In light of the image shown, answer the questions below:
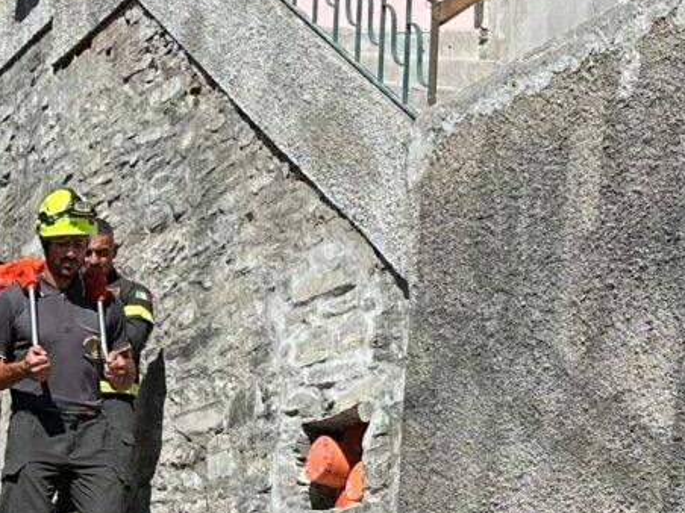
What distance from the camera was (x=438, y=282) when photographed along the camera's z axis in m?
7.99

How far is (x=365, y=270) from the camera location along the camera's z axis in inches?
338

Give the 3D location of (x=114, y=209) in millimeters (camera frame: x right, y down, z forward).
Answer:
(-1156, -238, 11431)

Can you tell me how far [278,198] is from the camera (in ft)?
30.8

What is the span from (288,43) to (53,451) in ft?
6.62

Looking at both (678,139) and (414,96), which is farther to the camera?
(414,96)

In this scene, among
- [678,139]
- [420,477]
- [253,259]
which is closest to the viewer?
[678,139]

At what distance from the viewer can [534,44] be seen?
8282mm

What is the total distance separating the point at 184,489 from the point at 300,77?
1975mm

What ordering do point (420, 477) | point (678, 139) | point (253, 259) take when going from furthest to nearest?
1. point (253, 259)
2. point (420, 477)
3. point (678, 139)

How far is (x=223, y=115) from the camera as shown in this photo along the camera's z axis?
10.1 meters

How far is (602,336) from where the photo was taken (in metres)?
6.95

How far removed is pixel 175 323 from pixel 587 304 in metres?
3.62

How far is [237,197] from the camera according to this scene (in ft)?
32.3

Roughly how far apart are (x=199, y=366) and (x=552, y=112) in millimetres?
3151

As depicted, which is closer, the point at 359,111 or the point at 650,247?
the point at 650,247

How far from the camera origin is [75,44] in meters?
12.7

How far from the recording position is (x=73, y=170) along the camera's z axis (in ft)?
40.4

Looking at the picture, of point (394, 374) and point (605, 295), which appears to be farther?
point (394, 374)

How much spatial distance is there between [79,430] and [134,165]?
2821 mm

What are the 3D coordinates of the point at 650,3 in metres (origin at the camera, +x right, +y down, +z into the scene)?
(0.93, -0.76, 6.80)

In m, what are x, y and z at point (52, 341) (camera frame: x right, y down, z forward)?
(-1.11, 0.32, 8.64)

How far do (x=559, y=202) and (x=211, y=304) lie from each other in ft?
9.93
